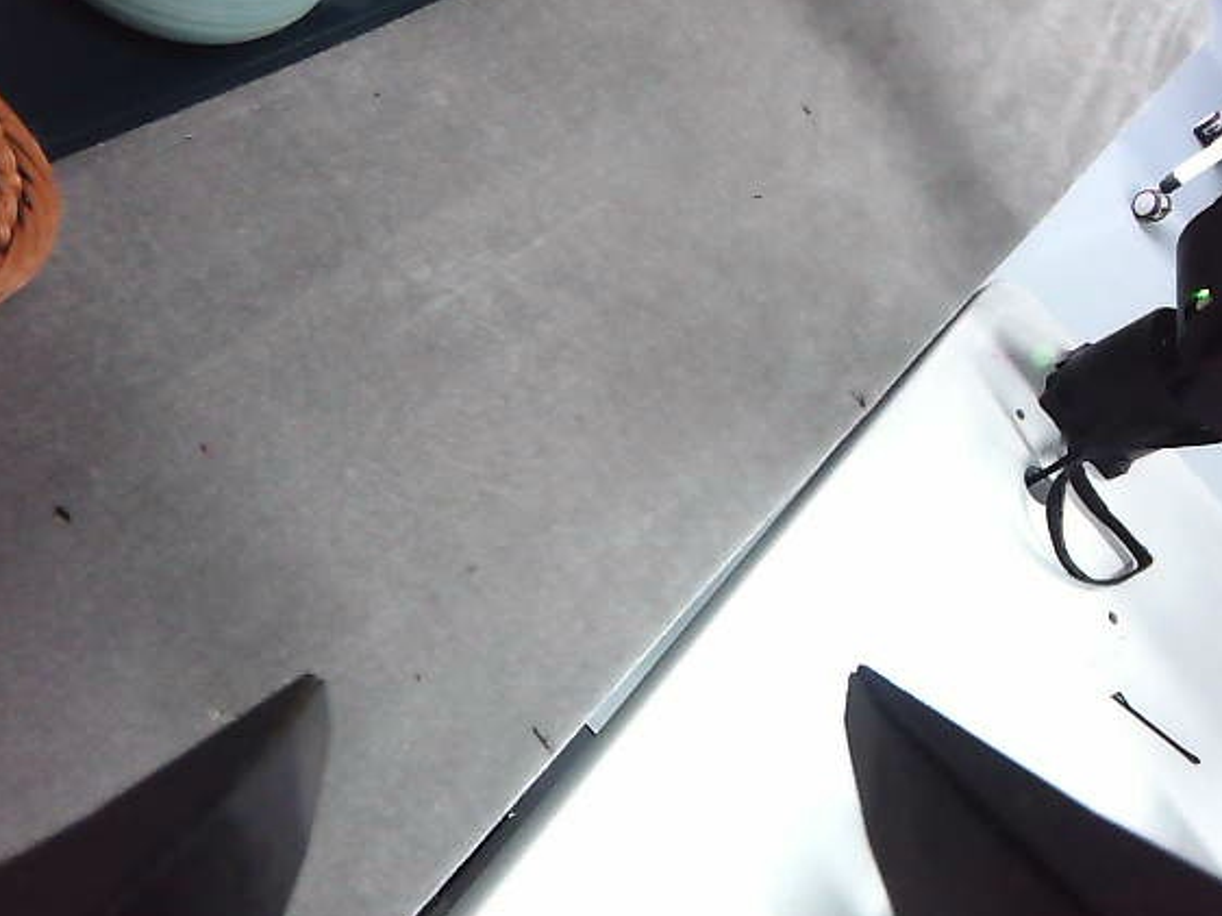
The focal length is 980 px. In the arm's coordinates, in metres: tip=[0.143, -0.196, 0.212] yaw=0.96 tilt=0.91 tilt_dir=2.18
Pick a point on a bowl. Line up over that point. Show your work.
Bowl: pixel (175, 3)
Going straight down, the gripper lands at: (318, 852)
Offset right in the image ~ -0.084 m
Offset up in the image ~ 0.247 m
Image right, in the arm's axes = (cos(yaw), sin(yaw)) = (cos(0.96), sin(0.96)) = (0.574, 0.819)
Image up, in the arm's axes = (-sin(yaw), cos(yaw)) = (-0.819, 0.574)
Move = offset right * image right + offset up * image up = -0.084 * (0.574, 0.819) + 0.247 * (-0.819, 0.574) = (-0.251, 0.073) m
Target = tip + move = (0.143, -0.196) + (-0.251, 0.073) = (-0.108, -0.123) m
Length of the move = sqrt((-0.251)**2 + 0.073**2) = 0.261 m
Lined up already (within 0.02 m)? 0.261 >= 0.02, so no
